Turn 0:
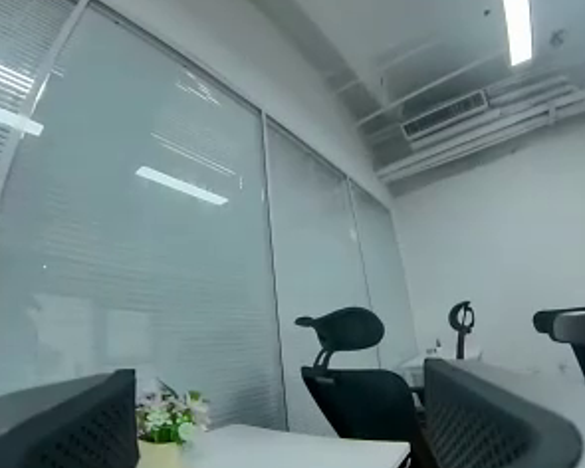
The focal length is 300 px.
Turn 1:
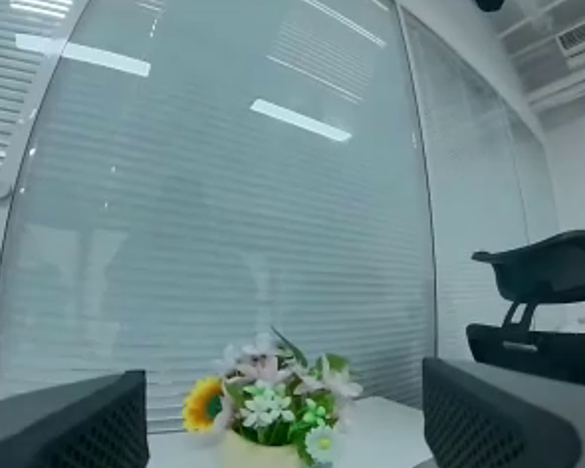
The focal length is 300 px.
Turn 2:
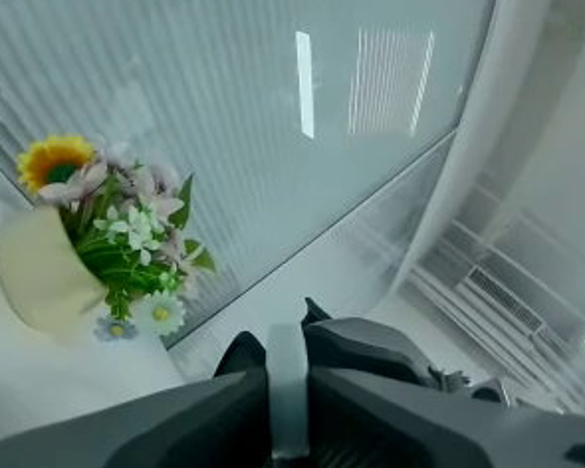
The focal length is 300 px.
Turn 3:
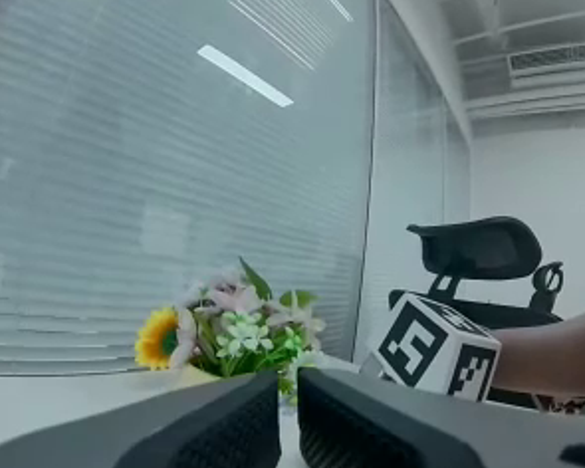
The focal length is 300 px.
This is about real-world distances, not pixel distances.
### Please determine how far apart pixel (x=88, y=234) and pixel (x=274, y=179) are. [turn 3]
Somewhere around 0.42 m.

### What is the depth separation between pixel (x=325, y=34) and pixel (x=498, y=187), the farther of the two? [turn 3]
Close to 1.81 m.

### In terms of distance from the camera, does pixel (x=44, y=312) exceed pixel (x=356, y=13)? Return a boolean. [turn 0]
false

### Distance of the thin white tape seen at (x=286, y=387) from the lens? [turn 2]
About 0.10 m from the camera.

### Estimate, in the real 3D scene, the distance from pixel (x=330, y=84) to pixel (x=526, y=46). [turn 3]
I get 2.94 m.

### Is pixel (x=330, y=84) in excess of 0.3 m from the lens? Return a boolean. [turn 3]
true

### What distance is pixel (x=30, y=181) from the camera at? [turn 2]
Roughly 0.24 m from the viewpoint.

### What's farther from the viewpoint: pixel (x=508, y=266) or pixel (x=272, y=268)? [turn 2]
The more distant is pixel (x=508, y=266).

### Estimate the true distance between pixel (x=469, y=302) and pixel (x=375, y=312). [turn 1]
It comes to 0.49 m.

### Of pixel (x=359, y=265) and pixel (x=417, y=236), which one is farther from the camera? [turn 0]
Pixel (x=417, y=236), it's more distant.

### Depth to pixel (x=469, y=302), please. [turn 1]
It's about 1.00 m away.

